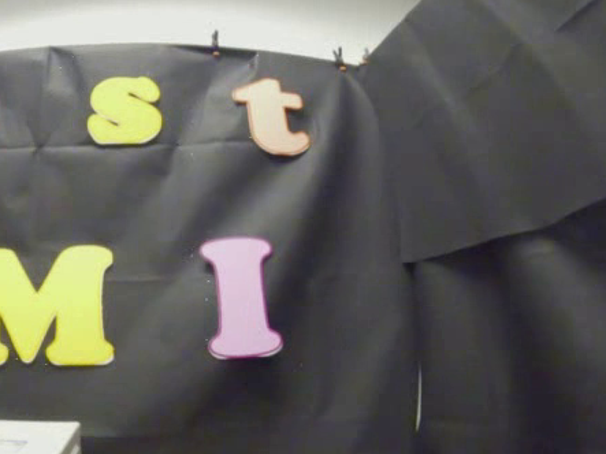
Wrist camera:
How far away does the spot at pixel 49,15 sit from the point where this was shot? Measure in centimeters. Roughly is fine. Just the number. 133
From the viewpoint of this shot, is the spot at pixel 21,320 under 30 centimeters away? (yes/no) no
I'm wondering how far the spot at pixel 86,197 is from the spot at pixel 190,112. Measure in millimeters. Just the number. 394
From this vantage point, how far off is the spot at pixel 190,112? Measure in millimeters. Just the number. 1130
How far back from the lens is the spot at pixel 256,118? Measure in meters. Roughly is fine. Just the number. 1.17
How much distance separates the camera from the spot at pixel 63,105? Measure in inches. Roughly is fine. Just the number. 40
